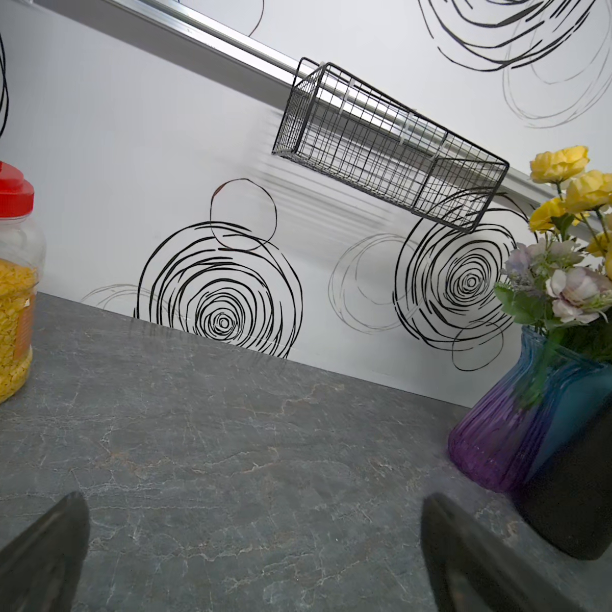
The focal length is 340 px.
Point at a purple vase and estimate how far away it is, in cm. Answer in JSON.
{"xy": [495, 440], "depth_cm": 50.2}
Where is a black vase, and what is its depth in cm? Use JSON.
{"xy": [587, 489], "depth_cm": 42.9}
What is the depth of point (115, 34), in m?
0.482
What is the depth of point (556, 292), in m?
0.394
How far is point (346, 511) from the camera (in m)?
0.376
